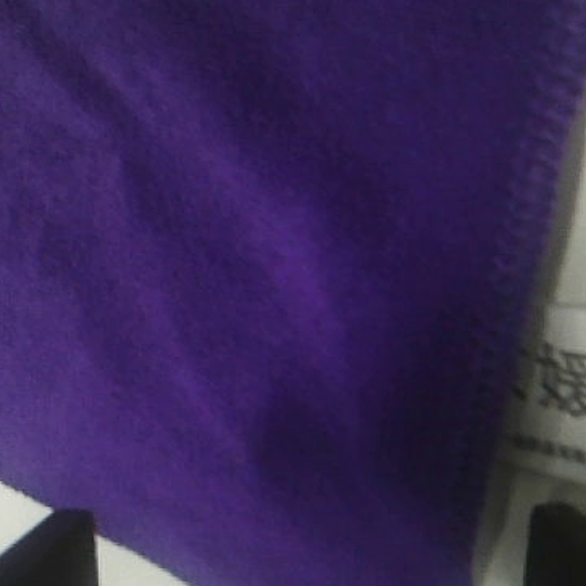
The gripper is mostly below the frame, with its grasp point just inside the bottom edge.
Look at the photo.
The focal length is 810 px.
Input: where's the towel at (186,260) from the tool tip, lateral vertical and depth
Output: Should be 1.9 cm left, 4.2 cm up and 1.9 cm forward.
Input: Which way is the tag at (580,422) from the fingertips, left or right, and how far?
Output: 3.3 cm right, approximately.
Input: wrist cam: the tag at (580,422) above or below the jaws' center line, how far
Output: I'd say 2.8 cm up.
